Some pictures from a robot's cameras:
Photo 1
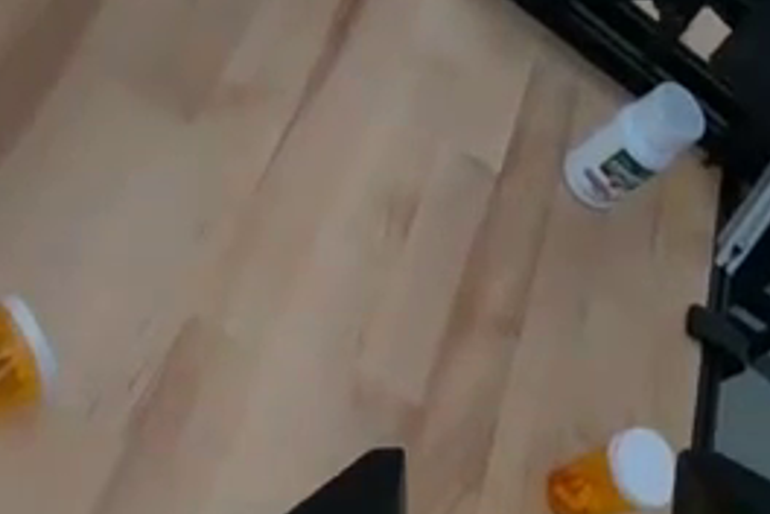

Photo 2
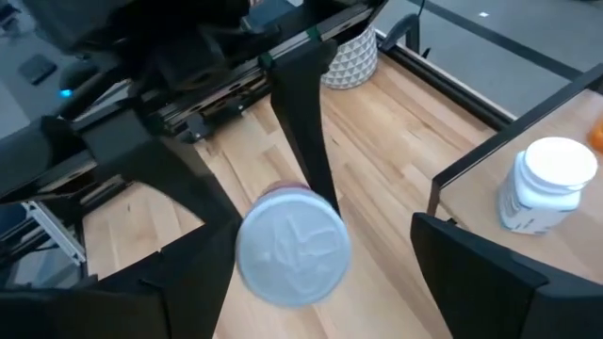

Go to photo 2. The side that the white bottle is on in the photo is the right.
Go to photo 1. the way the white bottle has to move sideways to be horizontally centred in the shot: left.
